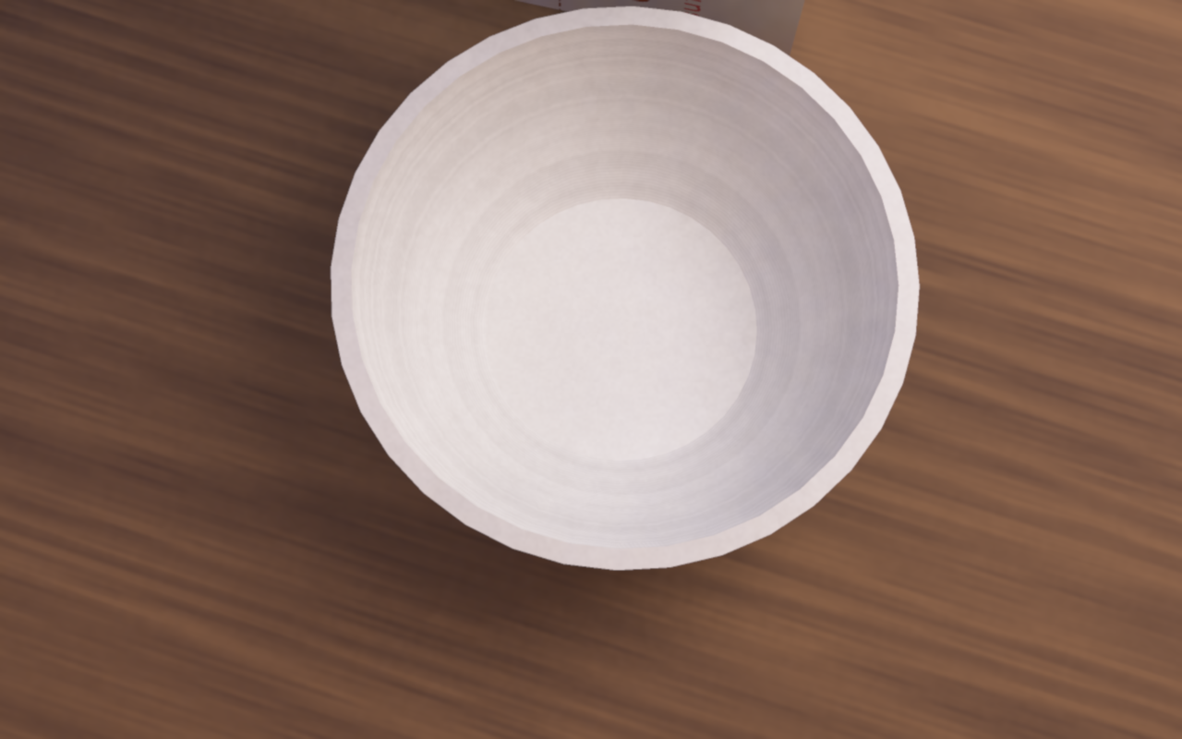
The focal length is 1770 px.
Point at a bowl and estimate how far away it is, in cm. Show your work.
Position in the image: (624, 287)
Opposite edges: (342, 209), (906, 367)
Span in pixels = √((906 − 342)² + (367 − 209)²) = 586 px
Physical span ≈ 8.6 cm
Depth = focal length × physical span ÷ span in pixels = 1770 × 8.6 ÷ 586 = 26.0 cm
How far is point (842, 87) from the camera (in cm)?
30.0
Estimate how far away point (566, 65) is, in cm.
27.5
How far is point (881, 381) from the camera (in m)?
0.255
